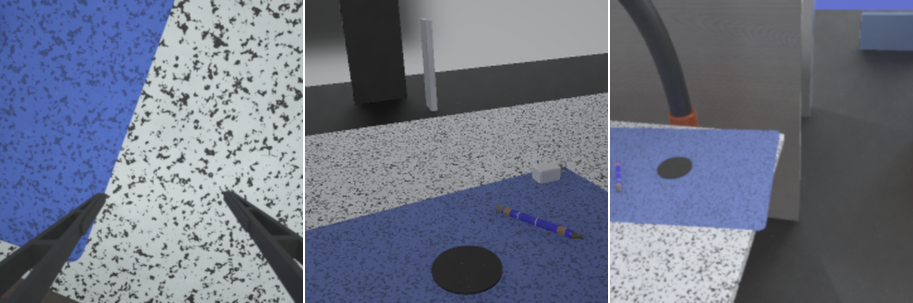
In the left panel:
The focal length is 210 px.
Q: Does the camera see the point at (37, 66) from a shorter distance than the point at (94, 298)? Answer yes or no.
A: Yes.
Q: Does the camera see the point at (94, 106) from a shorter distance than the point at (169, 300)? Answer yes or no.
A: Yes.
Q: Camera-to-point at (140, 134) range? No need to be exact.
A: 0.20 m.
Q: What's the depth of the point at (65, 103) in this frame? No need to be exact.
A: 0.20 m.
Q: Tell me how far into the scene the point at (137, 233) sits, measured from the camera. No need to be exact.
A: 0.22 m.
